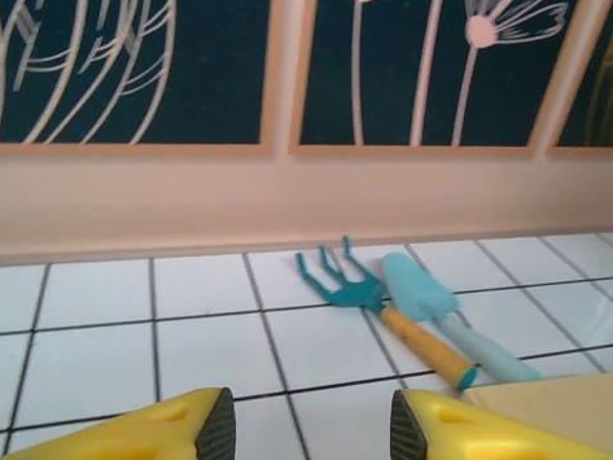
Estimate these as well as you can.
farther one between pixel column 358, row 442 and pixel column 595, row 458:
Pixel column 358, row 442
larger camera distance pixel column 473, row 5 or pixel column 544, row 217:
Pixel column 544, row 217
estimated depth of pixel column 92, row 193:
52.8 centimetres
